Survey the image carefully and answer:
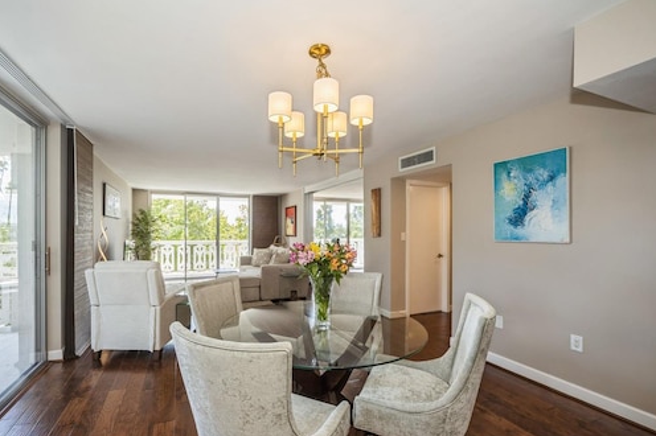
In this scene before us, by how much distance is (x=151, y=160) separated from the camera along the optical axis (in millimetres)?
4685

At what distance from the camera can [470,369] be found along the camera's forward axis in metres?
1.39

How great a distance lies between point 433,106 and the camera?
116 inches

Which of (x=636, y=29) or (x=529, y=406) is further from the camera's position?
(x=529, y=406)

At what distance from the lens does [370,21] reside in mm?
1741

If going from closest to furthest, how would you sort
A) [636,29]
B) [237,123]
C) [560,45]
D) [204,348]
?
[204,348] → [636,29] → [560,45] → [237,123]

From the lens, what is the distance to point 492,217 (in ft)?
11.1

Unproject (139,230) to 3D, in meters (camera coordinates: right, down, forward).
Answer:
(-4.22, 0.29, 7.01)

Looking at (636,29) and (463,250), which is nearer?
(636,29)

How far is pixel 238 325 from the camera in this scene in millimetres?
2145

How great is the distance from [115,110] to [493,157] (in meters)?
3.44

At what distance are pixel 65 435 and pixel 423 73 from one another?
3205mm

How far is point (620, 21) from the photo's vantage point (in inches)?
69.3

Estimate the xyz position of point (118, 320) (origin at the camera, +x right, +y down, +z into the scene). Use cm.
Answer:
(-203, 99, 296)

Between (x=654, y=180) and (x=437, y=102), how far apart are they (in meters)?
1.46

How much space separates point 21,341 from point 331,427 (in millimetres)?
2875

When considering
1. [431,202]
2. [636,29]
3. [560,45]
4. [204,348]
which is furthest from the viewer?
[431,202]

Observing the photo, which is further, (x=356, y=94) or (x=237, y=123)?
(x=237, y=123)

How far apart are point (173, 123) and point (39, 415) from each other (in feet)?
8.39

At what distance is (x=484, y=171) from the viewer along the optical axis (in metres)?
3.46

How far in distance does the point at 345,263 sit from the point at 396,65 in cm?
128

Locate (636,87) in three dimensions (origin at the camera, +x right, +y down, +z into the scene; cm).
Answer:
(155, -65, 193)

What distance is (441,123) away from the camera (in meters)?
3.40
